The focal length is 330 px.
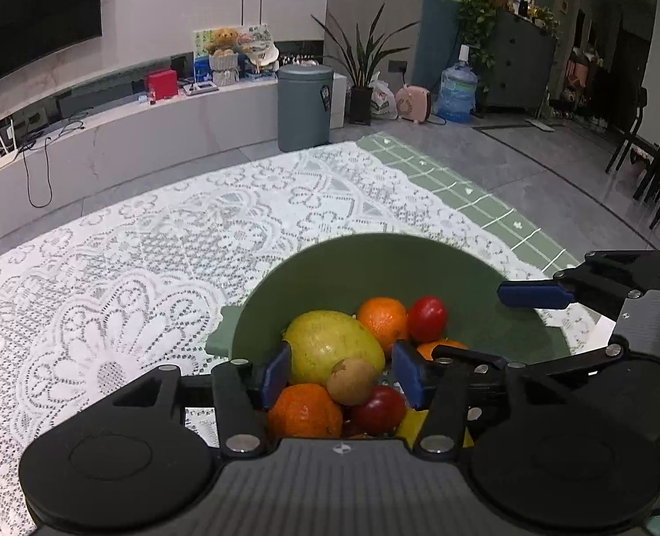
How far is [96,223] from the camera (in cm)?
37.4

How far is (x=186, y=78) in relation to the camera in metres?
1.370

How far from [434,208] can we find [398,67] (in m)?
2.076

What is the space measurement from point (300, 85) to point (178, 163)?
0.653 m

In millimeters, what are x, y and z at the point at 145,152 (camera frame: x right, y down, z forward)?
(-819, -509, 1239)

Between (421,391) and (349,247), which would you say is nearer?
(421,391)

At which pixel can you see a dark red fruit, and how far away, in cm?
[379, 409], 17.5 cm

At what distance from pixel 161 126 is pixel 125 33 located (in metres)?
0.545

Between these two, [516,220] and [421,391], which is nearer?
[421,391]

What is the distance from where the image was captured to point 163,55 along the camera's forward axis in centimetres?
119.9

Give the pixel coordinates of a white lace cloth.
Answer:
[140, 261]

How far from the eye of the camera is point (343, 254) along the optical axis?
0.240 meters

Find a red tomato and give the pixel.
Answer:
[427, 318]

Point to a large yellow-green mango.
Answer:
(335,345)

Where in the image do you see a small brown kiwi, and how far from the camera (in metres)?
[352, 380], 0.168 metres

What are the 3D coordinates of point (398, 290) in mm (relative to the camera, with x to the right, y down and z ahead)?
(54, 18, 260)

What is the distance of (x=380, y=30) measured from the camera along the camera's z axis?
1676 mm

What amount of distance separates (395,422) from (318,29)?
197.8 centimetres

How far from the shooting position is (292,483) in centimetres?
5.0

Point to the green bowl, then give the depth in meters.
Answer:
[427,261], 0.248 meters

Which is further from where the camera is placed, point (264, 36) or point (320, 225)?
point (264, 36)

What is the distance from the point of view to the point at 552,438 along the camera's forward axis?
52 mm

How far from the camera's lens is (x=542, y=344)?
0.180 m
